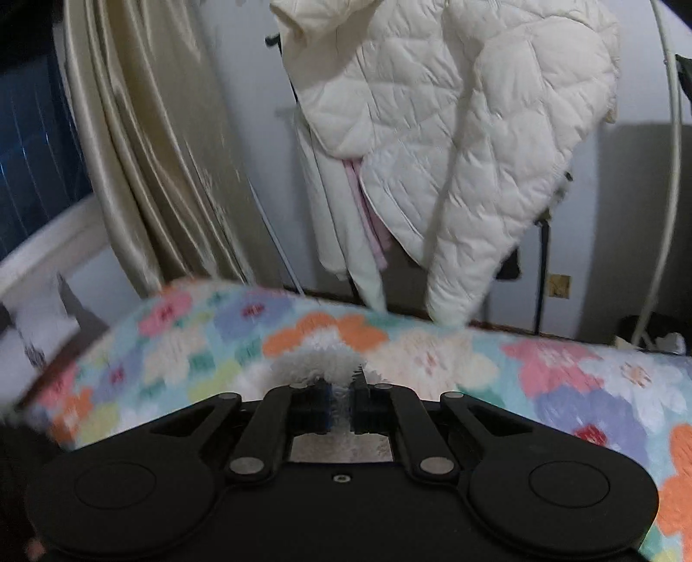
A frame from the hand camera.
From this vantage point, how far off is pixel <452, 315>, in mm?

507 mm

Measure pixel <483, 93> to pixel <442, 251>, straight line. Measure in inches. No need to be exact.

10 in

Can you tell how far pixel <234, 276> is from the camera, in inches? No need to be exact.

46 in

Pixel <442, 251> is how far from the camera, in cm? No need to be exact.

47 cm

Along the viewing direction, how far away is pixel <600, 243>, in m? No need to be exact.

0.62 m

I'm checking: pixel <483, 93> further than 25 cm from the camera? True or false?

true

